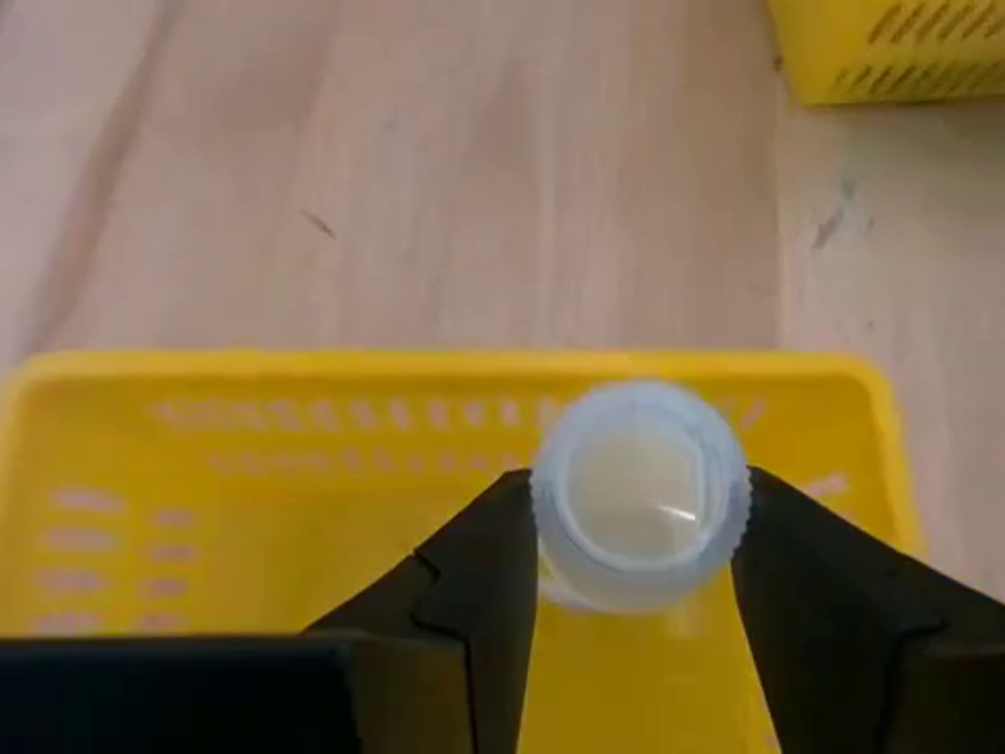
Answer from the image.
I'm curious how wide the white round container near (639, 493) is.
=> 3.0 centimetres.
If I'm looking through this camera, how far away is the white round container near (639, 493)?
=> 9.4 centimetres.
